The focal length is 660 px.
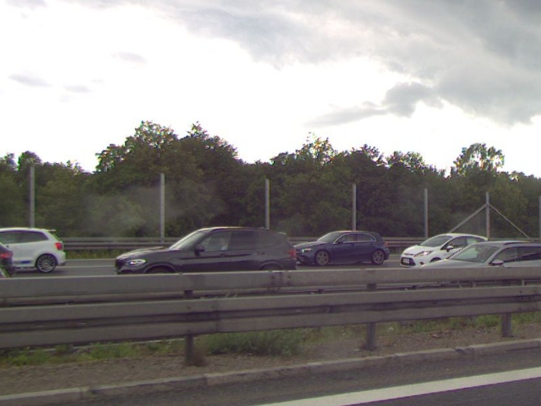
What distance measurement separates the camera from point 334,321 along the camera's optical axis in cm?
668

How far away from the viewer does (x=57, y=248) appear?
23029mm

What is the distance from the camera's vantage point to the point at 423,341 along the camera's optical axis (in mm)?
7367

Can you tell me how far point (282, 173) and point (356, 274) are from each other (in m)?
62.2

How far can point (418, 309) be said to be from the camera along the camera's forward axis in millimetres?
7020

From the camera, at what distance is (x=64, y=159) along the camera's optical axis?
225 ft

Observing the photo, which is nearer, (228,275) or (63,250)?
(228,275)

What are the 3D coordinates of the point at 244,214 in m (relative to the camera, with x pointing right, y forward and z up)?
(-2.70, 75.11, -1.25)

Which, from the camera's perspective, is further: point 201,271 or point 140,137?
point 140,137

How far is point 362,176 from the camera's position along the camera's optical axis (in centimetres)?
7655

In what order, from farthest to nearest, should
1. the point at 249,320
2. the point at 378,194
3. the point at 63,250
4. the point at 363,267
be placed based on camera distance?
the point at 378,194, the point at 63,250, the point at 363,267, the point at 249,320

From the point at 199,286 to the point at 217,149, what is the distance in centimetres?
7336

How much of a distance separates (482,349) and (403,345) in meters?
0.90

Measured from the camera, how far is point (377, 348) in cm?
708

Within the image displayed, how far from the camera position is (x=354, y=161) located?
76.8m

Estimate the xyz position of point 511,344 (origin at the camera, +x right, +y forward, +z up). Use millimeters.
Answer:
(2784, 7272, -1575)

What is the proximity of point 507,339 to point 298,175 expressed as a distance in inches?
2399

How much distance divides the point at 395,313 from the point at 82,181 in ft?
203

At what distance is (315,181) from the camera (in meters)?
68.5

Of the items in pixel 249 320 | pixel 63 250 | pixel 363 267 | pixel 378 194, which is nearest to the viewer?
pixel 249 320

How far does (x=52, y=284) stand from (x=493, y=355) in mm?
4386

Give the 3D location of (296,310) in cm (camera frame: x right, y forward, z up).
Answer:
(27, 656, -103)

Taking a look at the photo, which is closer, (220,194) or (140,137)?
(140,137)
